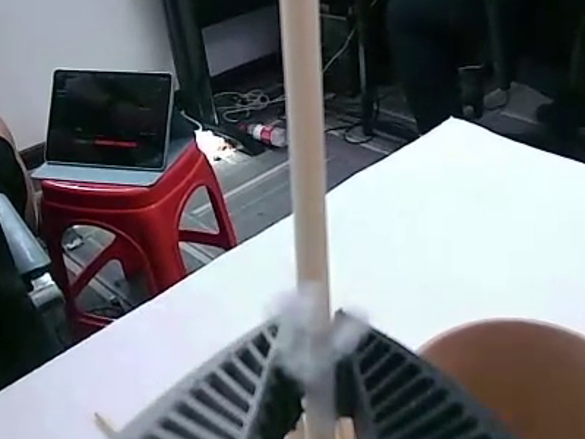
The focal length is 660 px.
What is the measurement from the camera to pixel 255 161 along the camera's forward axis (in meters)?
2.345

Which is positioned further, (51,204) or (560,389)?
(51,204)

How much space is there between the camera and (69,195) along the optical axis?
4.359 feet

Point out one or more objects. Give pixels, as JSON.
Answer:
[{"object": "single chopstick", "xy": [297, 66]}]

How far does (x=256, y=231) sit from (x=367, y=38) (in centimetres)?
93.7

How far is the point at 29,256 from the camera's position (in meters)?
0.776

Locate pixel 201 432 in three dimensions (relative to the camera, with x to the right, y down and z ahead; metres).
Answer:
(-0.013, 0.030, 0.096)

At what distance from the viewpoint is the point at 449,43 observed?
177.4 cm

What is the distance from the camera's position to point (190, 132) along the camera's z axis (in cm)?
147.8

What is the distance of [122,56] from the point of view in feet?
8.078

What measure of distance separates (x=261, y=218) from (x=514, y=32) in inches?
35.79

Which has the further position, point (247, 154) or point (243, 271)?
point (247, 154)

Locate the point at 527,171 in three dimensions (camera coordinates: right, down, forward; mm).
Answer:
(222, -45, 608)

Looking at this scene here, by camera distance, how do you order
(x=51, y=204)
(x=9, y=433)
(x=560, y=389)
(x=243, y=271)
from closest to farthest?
(x=560, y=389) < (x=9, y=433) < (x=243, y=271) < (x=51, y=204)

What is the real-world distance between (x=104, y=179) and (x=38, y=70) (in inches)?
45.82

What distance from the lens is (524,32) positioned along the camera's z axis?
5.434 ft

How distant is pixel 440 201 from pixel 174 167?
869 millimetres

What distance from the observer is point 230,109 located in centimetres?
272.9
